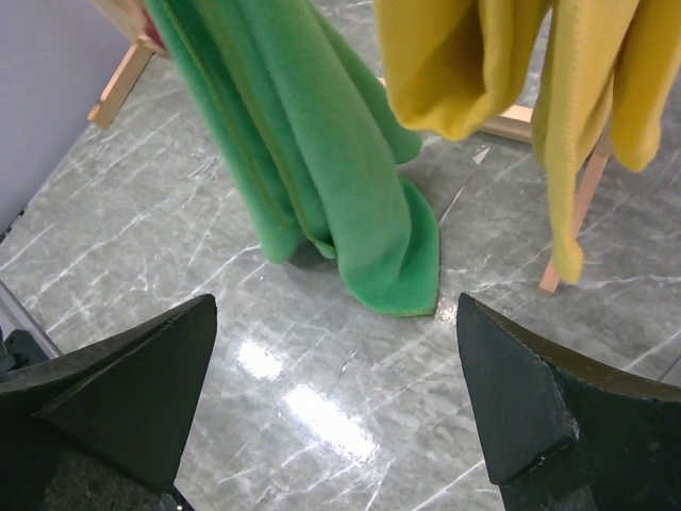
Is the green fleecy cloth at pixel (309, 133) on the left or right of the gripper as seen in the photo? From what I can see, left.
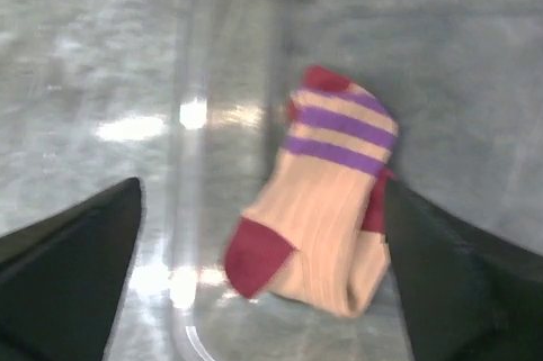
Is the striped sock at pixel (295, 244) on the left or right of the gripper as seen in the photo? From what I can see, right.
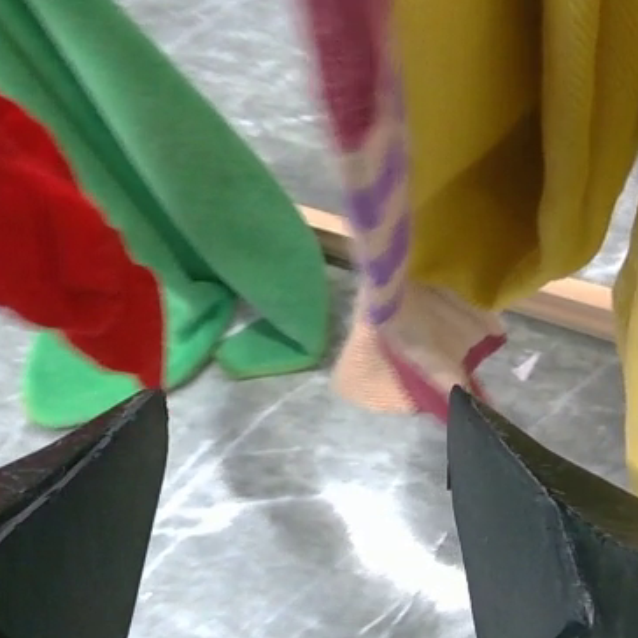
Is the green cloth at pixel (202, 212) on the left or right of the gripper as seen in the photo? From what I can see, left.
